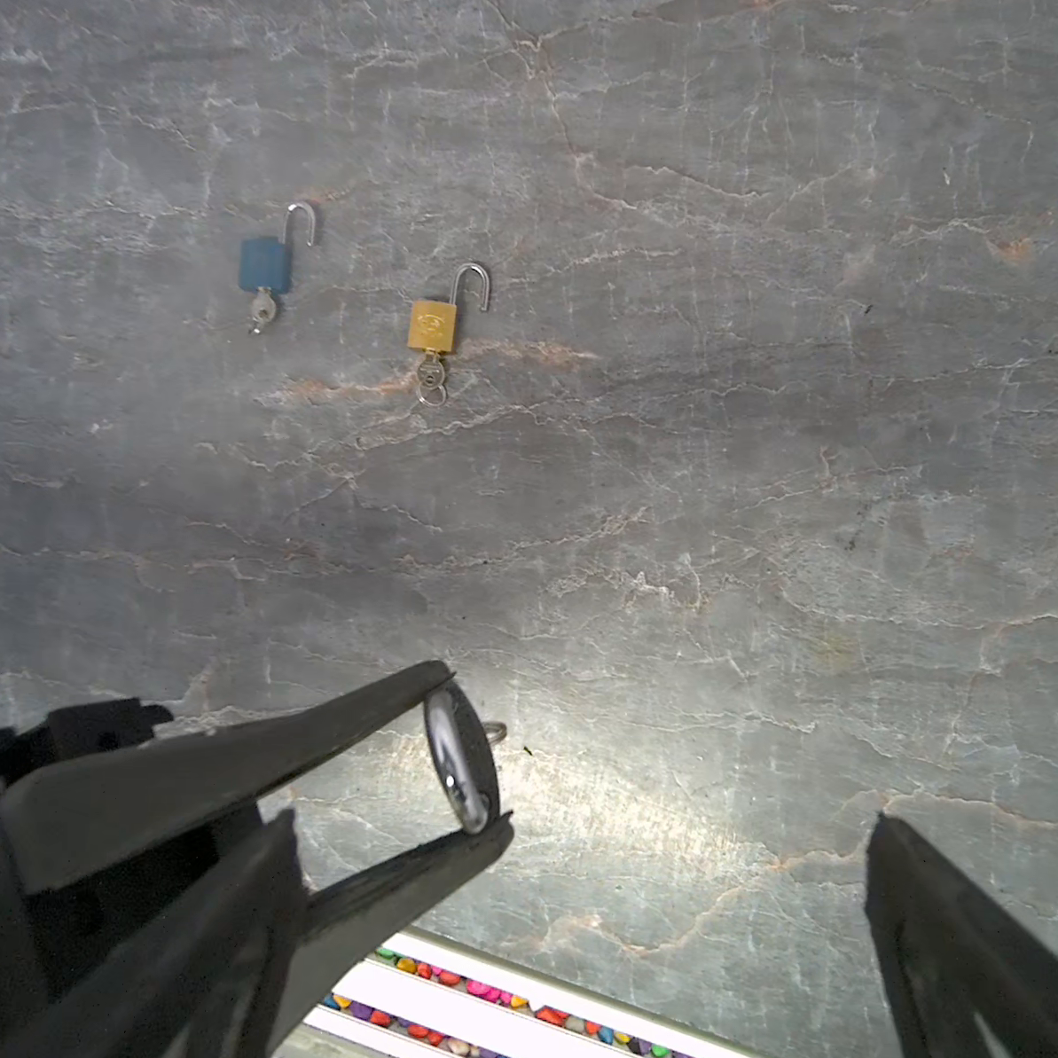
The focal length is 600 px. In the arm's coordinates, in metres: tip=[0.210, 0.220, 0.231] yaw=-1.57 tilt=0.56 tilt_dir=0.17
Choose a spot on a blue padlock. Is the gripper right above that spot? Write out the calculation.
Blue padlock: pixel (262, 278)
Spot straight below the gripper: (620, 651)
Offset right in the picture ≈ -0.196 m
Offset up in the picture ≈ 0.191 m
Picture right, in the arm's axes = (cos(yaw), sin(yaw)) = (cos(-1.57), sin(-1.57)) = (0.001, -1.000)
Picture up, in the arm's axes = (-sin(yaw), cos(yaw)) = (1.000, 0.001)
Move = offset right · picture right + offset up · picture up = -0.196 · (0.001, -1.000) + 0.191 · (1.000, 0.001) = (0.191, 0.196) m
Target = tip + move = (0.210, 0.220) + (0.191, 0.196) = (0.401, 0.416) m
Distance to move = √(0.191² + 0.196²) = 0.274 m
Lined up (within 0.02 m)? 0.274 ≥ 0.02, so no
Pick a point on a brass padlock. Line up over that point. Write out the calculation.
Brass padlock: pixel (434, 316)
Spot straight below the gripper: (620, 651)
Offset right in the picture ≈ -0.098 m
Offset up in the picture ≈ 0.167 m
Picture right, in the arm's axes = (cos(yaw), sin(yaw)) = (cos(-1.57), sin(-1.57)) = (0.001, -1.000)
Picture up, in the arm's axes = (-sin(yaw), cos(yaw)) = (1.000, 0.001)
Move = offset right · picture right + offset up · picture up = -0.098 · (0.001, -1.000) + 0.167 · (1.000, 0.001) = (0.167, 0.098) m
Target = tip + move = (0.210, 0.220) + (0.167, 0.098) = (0.377, 0.318) m
Distance to move = √(0.167² + 0.098²) = 0.194 m
Lined up to begin with (within 0.02 m)? 0.194 ≥ 0.02, so no
